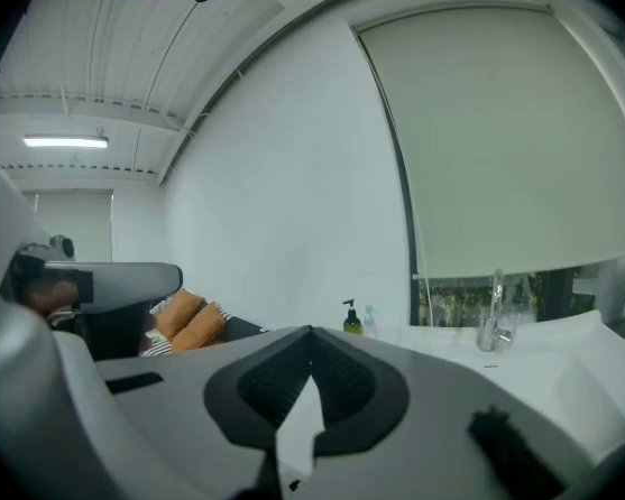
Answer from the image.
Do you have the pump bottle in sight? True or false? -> True
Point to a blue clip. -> Blue clip not found
